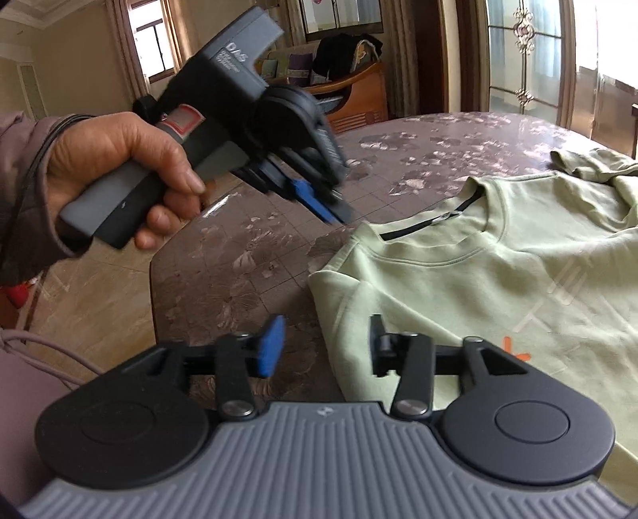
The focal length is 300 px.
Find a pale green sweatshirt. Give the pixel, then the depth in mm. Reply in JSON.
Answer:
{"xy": [498, 279], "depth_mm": 210}

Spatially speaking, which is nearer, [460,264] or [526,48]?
[460,264]

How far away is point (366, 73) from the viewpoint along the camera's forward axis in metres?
2.104

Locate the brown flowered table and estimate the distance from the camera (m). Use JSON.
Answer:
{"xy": [247, 255], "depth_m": 0.291}

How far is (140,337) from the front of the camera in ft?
3.809

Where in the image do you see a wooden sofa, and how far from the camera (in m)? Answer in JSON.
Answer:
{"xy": [350, 100], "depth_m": 2.218}

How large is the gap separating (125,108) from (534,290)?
522.2 centimetres

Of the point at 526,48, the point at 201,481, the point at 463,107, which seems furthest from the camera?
the point at 463,107

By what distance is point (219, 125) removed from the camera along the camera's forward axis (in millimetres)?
175

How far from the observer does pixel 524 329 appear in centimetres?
17.2

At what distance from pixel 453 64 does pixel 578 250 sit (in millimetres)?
2496

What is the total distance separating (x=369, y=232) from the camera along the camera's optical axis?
26.8 centimetres

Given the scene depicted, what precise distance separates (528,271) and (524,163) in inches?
10.06

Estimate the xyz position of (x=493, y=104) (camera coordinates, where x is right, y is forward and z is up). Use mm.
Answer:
(1478, 2066, 1310)

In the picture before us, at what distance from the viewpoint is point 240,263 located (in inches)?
11.11

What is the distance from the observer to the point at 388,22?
2.086 metres

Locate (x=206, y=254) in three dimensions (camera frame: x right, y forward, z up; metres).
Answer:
(-0.127, 0.304, -0.001)

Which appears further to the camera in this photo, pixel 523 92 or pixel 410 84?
pixel 410 84

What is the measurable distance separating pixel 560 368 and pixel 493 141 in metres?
0.421

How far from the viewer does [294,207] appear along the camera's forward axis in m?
0.348
